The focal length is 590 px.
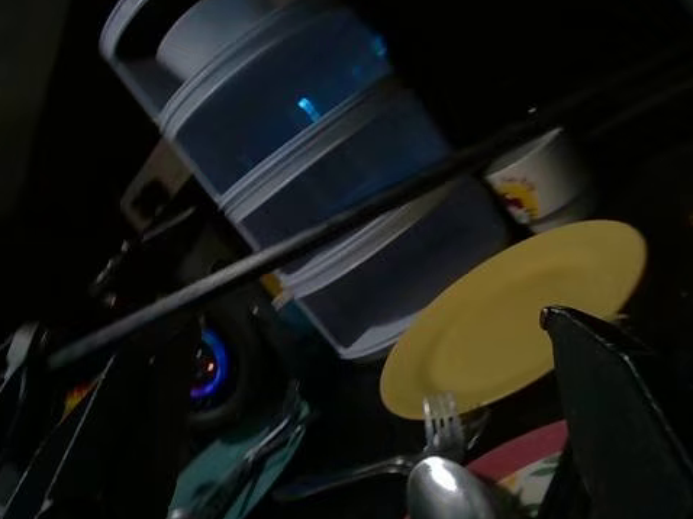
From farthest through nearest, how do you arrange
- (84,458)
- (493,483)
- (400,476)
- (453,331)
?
(453,331), (400,476), (493,483), (84,458)

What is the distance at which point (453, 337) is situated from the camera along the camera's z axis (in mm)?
500

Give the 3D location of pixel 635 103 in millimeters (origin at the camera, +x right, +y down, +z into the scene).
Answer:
(267, -144, 543)

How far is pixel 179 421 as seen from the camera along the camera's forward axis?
0.298ft

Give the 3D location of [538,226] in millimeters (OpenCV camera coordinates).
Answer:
(181, -31, 557)

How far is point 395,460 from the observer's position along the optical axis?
0.389 metres

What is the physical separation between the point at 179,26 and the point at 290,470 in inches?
16.99

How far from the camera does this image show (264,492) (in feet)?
1.569

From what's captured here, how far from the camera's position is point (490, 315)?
490 millimetres

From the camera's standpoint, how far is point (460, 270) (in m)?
0.586

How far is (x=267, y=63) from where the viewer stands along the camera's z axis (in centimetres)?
55.7

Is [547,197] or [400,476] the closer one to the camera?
[400,476]

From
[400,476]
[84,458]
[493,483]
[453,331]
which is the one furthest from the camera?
[453,331]

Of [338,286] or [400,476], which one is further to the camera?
[338,286]

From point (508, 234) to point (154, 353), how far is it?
1.864 feet

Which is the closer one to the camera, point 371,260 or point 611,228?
point 611,228

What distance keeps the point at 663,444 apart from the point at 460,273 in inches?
20.47

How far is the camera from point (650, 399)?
0.078m

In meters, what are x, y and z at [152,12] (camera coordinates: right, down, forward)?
(-0.195, -0.248, 0.573)

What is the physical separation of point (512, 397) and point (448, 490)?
0.104m

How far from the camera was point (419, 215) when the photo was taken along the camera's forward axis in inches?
21.97

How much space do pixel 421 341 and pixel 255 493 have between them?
0.190 meters

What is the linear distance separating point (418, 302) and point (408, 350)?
82mm
